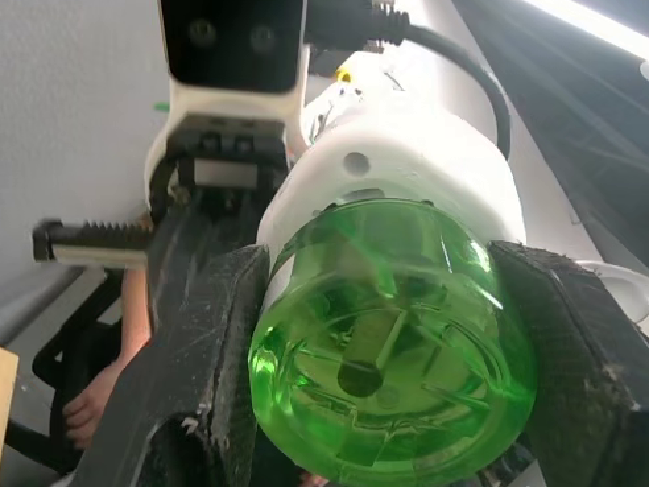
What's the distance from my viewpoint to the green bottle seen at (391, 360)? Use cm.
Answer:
8.0
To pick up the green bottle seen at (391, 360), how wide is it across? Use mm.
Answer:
41
